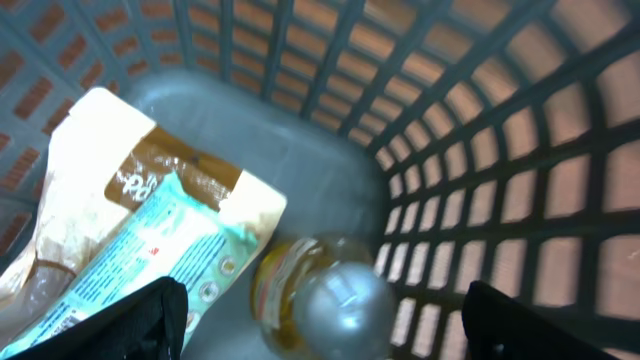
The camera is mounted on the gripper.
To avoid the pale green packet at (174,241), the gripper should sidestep right.
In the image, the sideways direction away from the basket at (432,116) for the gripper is left.
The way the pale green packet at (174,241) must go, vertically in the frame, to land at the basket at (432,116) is up.
